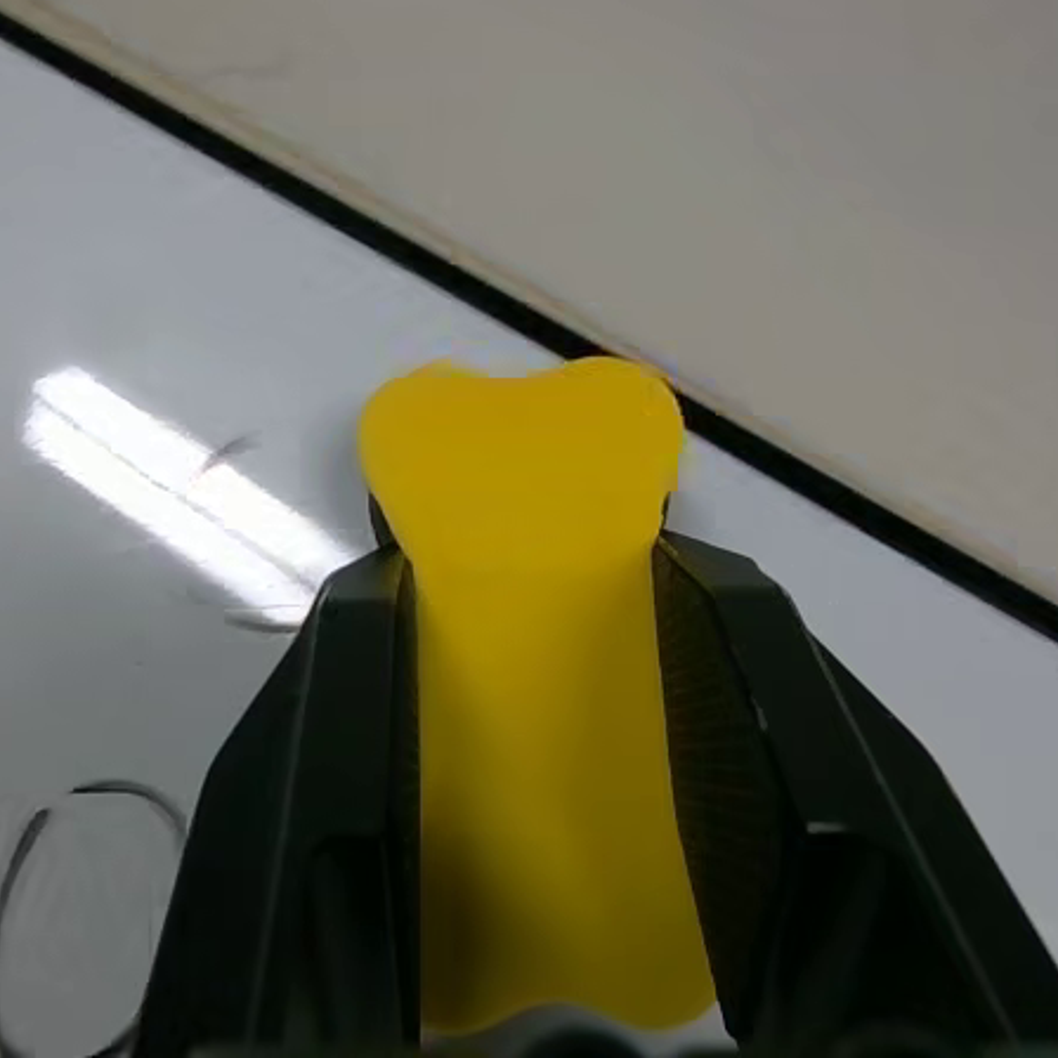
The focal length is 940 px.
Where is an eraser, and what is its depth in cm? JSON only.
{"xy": [534, 636], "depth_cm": 9.3}
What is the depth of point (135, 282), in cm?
13.0
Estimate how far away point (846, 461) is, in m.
0.122
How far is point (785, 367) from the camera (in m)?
0.127
